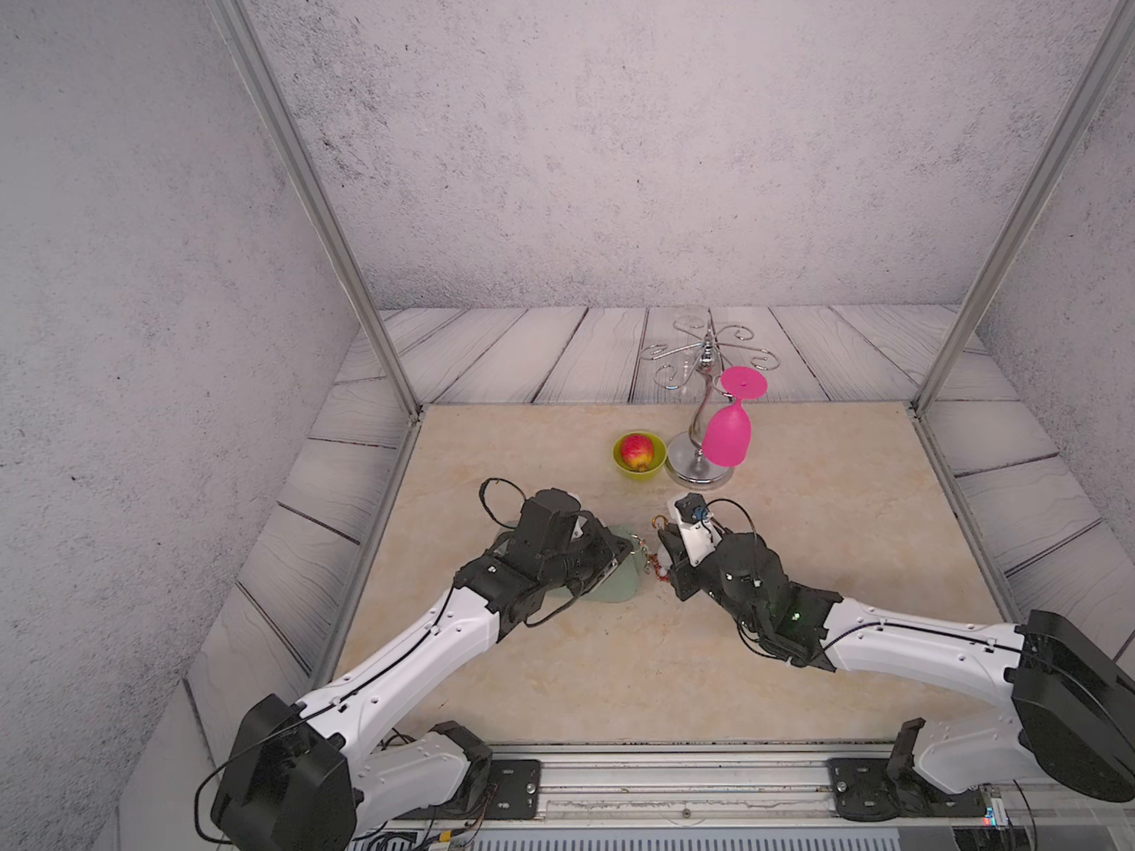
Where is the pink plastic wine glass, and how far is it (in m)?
(728, 431), 0.911 m
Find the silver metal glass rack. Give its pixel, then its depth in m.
(706, 345), 0.906 m
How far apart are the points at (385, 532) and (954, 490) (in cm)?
116.0
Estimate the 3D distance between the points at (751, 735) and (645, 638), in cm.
21.2
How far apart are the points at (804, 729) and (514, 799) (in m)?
0.429
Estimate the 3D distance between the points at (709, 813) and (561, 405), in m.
0.841
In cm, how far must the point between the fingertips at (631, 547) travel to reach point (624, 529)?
2.9
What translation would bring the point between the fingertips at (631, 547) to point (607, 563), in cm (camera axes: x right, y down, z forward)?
-2.9, 0.1, -10.3
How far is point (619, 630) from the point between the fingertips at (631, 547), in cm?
18.2
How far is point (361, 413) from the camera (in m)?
1.066
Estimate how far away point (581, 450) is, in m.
1.153
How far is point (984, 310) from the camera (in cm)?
105.2
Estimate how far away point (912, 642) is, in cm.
51.3
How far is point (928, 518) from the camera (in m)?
1.044
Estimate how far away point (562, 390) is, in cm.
124.3
